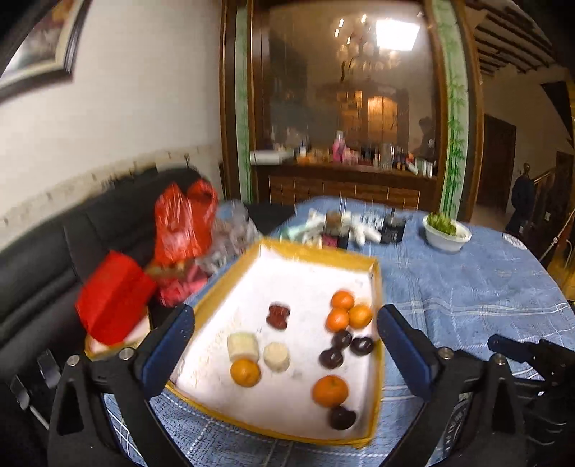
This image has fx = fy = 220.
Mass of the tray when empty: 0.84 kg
If you stretched a string from the tray near 201,305 straight to the point at 290,121, how long would it be (cm)? No need to be exact. -> 146
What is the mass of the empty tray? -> The empty tray has a mass of 0.84 kg.
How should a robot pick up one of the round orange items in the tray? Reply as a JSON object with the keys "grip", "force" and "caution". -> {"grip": "close the fingers on opposite sides of the item", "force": "gentle", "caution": "avoid knocking the neighbouring items or the tray rim"}
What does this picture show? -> A robot's black gripper fingers reach toward a white tray with a yellowish rim, holding orange, dark and pale rounded items, on a table with a blue patterned cloth in a room with a large mirror.
